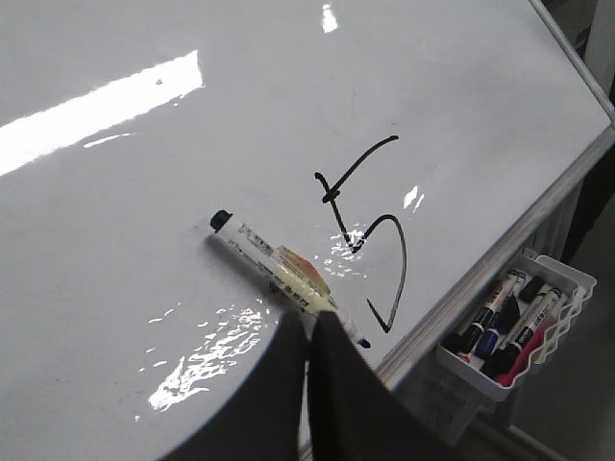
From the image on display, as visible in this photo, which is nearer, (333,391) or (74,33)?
(333,391)

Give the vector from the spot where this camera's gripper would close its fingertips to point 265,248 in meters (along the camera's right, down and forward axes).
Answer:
(-0.026, -0.010, 0.178)

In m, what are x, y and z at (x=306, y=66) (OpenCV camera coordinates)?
(-0.002, -0.114, 0.374)

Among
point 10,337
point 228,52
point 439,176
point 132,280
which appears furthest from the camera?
point 439,176

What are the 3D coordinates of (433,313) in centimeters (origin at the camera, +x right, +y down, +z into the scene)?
(9.6, 7.8, 36.3)

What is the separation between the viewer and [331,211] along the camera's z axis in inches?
13.63

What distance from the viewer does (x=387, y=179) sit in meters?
0.380

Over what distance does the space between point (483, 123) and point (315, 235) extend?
22.8cm

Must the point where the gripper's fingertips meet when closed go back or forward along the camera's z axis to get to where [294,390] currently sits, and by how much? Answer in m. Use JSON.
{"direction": "back", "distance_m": 0.038}

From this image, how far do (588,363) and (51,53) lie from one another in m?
1.344

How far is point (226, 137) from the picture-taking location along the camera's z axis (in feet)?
1.060

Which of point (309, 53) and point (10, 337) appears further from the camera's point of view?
point (309, 53)

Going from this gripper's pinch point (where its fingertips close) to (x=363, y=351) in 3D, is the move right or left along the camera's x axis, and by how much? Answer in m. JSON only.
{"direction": "right", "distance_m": 0.039}

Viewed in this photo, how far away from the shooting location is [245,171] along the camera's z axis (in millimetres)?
323

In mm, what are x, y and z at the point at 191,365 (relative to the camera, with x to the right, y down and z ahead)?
(-66, 88, 271)

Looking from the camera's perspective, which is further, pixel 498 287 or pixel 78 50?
pixel 498 287

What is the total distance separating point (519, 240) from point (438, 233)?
0.095 meters

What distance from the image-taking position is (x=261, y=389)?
78 millimetres

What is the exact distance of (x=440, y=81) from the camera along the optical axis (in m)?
0.444

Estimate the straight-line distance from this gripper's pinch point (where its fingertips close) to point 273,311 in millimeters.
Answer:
190

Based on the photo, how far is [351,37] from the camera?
0.405 m

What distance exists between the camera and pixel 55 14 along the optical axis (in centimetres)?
29.3

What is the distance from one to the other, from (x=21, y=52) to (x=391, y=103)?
27.0 cm

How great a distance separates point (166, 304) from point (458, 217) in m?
0.253

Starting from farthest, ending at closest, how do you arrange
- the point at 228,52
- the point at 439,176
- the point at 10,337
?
the point at 439,176 > the point at 228,52 > the point at 10,337

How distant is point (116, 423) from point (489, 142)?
383 mm

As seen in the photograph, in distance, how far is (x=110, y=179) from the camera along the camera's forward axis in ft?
0.919
